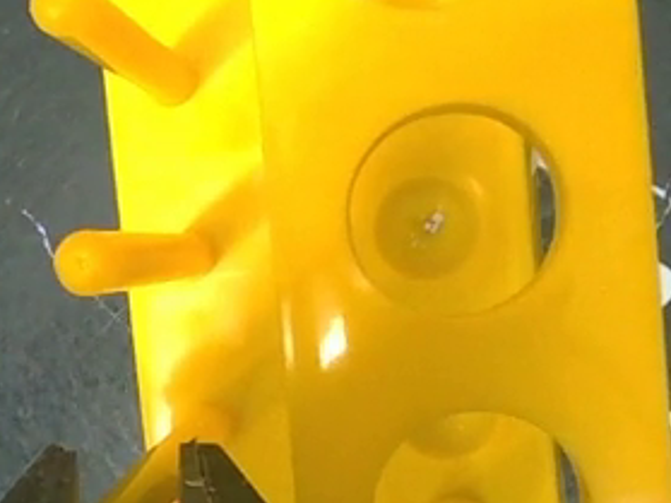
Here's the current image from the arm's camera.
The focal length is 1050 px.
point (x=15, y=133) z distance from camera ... 211 mm
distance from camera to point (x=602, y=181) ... 124 mm
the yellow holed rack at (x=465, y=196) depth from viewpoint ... 130 mm
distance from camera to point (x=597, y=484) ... 124 mm
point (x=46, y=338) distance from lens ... 210 mm
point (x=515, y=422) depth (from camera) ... 137 mm
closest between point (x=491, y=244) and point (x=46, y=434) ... Point (x=491, y=244)
